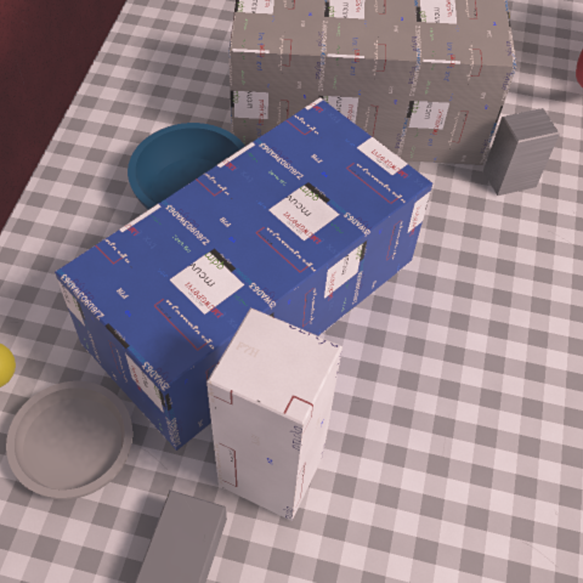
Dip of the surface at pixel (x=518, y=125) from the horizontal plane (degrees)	1
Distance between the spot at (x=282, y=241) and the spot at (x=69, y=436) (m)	0.15
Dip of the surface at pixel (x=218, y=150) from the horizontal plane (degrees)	67
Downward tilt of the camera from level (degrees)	57
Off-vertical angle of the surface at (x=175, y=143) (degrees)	21
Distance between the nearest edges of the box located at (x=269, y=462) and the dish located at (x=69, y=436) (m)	0.05
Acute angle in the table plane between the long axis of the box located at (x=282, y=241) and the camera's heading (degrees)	44
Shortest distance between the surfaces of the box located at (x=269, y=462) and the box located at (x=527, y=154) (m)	0.22
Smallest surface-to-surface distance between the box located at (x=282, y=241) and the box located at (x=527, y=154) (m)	0.08
